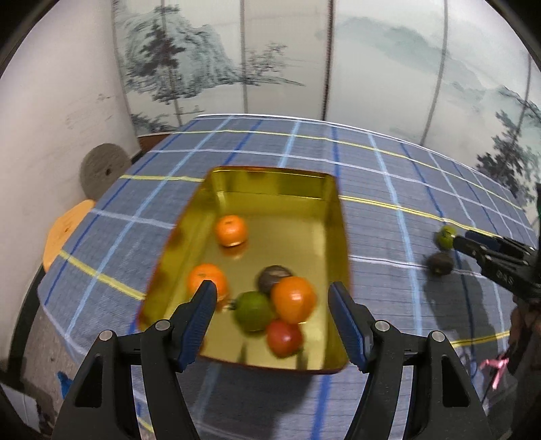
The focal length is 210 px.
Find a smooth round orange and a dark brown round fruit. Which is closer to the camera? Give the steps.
Smooth round orange: at (293, 298), depth ≈ 15.3 cm
Dark brown round fruit: at (271, 274), depth ≈ 19.6 cm
Depths: 15.3 < 19.6
Closer to the camera: smooth round orange
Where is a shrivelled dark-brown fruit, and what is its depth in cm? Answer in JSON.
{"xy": [440, 263], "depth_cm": 19.7}
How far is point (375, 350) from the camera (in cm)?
6.2
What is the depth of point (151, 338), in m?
0.061
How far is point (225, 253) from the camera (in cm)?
24.1
